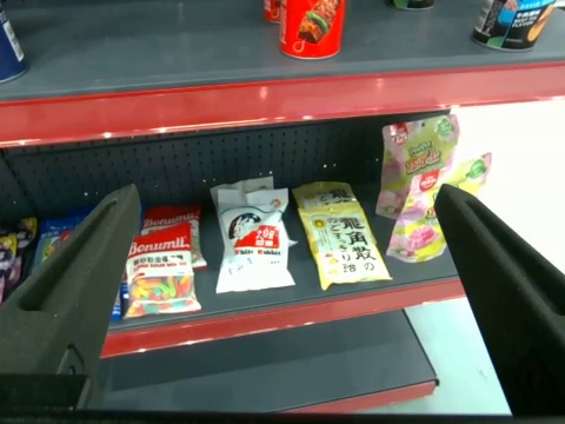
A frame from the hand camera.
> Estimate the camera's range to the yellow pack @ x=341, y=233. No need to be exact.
81 centimetres
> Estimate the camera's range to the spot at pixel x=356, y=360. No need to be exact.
111 centimetres
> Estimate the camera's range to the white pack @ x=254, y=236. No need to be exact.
74 centimetres
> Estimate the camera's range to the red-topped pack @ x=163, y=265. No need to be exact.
69 centimetres
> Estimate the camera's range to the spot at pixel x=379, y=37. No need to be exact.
46 centimetres
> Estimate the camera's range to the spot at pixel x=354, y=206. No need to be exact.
87 centimetres
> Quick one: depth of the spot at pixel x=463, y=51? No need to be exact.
45 centimetres
